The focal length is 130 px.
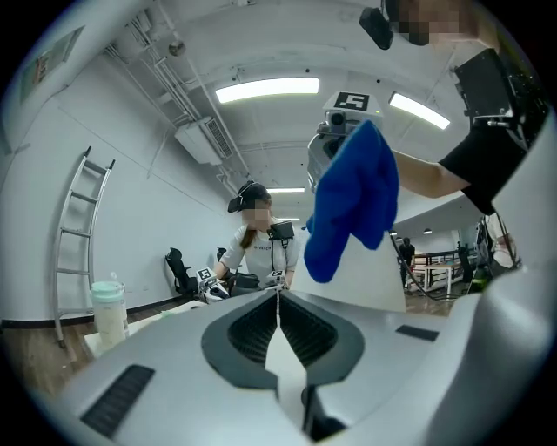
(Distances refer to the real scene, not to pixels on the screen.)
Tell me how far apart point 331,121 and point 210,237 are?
3760mm

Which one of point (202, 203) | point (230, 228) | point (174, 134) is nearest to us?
point (174, 134)

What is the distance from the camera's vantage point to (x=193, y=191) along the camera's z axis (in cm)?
268.4

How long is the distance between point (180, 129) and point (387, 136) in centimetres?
408.3

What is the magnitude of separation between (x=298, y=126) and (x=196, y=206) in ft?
9.34

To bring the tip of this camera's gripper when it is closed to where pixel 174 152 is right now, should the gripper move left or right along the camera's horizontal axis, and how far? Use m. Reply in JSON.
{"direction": "left", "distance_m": 2.016}

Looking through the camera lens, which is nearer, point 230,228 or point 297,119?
point 297,119

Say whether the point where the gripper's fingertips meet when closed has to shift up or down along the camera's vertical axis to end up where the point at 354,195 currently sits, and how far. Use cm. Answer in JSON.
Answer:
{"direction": "up", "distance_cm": 7.3}

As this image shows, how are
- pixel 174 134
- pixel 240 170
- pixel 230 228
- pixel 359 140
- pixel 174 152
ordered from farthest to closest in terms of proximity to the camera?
1. pixel 230 228
2. pixel 240 170
3. pixel 174 152
4. pixel 174 134
5. pixel 359 140

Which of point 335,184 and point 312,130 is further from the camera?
point 312,130

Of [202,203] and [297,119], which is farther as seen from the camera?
[202,203]

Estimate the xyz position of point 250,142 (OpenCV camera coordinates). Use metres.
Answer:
(-0.647, -1.877, 2.716)

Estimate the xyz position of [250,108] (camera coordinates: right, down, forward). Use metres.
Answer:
(-0.510, -2.100, 1.914)

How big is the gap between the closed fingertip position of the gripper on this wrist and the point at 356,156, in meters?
0.12

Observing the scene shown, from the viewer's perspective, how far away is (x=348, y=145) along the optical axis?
8.1 centimetres

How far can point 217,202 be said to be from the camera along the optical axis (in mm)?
3692

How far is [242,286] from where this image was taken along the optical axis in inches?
20.34

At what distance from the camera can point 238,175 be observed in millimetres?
3810

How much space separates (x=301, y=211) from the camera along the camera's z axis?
6.37 meters

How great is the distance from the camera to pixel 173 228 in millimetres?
2152

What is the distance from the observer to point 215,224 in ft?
11.83

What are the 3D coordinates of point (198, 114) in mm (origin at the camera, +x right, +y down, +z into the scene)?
(-1342, -1851, 1642)

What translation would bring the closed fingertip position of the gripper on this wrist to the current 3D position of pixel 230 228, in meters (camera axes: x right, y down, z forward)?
(-1.702, 0.113, 4.366)

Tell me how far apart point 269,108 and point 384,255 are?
2.79 metres

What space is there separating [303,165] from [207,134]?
2648 millimetres

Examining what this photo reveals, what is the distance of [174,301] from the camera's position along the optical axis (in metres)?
1.89

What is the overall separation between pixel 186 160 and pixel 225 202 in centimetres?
195.2
